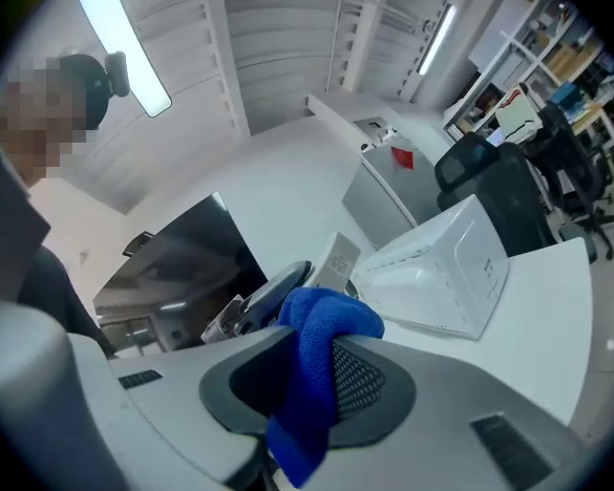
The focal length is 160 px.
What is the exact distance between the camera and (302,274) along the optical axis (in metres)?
0.153

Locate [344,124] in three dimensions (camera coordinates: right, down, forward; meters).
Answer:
(0.390, -1.290, 1.427)

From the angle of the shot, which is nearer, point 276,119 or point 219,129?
point 219,129

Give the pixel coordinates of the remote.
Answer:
(339, 260)

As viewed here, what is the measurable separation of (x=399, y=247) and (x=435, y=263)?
17.3 cm

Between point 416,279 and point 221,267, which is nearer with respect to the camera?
point 416,279

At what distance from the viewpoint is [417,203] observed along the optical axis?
0.770m

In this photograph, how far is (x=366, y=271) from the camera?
0.526 metres

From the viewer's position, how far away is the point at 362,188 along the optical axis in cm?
100.4

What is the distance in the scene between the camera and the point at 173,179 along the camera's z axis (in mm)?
1368

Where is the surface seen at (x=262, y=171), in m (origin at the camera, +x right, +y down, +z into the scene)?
(-0.421, -0.705, 1.415)

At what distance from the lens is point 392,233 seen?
980mm

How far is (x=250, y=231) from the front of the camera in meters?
1.254

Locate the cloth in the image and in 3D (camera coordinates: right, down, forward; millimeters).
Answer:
(314, 361), at (4, 76, 89)

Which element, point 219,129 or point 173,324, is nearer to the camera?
point 173,324

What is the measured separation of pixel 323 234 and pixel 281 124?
5.053 feet

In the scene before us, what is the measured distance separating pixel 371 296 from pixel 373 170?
0.694 m

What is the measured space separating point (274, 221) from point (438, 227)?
1.146 m

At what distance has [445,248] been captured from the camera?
0.799 ft
